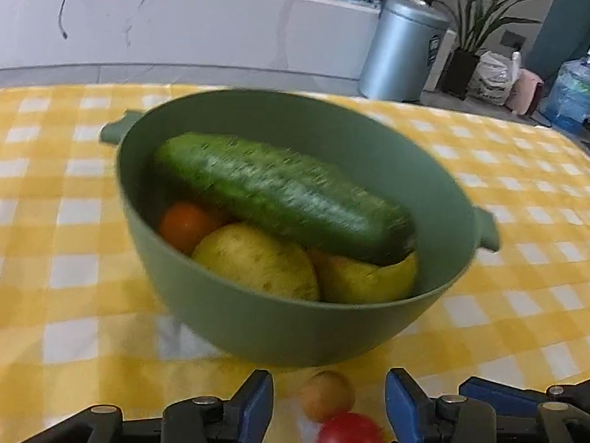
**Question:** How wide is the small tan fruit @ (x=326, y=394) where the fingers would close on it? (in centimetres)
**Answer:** Around 2.6 cm

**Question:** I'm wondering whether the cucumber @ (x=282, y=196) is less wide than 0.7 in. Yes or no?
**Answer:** No

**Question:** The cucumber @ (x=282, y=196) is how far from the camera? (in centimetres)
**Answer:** Around 19.4 cm

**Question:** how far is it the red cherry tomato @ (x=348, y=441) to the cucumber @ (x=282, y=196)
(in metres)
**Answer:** Around 0.110 m

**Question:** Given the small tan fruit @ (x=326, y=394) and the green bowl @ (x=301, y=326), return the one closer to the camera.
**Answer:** The green bowl

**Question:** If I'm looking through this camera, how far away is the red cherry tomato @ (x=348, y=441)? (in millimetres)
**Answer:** Around 196 mm

